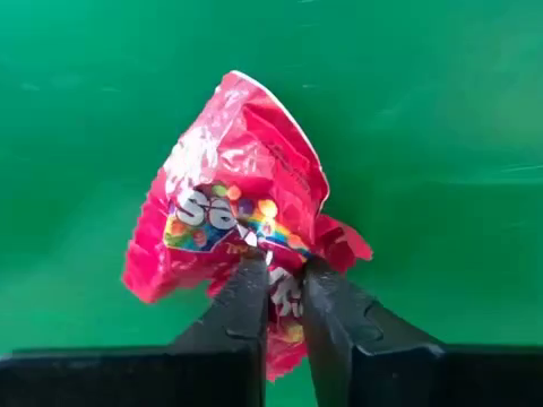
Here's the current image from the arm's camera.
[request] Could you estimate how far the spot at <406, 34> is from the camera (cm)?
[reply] Around 10.0cm.
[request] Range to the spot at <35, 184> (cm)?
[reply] Around 12.9cm.
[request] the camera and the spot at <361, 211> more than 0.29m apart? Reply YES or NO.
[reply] NO.
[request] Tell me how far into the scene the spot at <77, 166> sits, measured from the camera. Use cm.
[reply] Around 12.4cm.
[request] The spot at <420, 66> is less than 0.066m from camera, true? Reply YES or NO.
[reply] NO.
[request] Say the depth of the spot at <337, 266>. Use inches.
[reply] Around 4.4in.
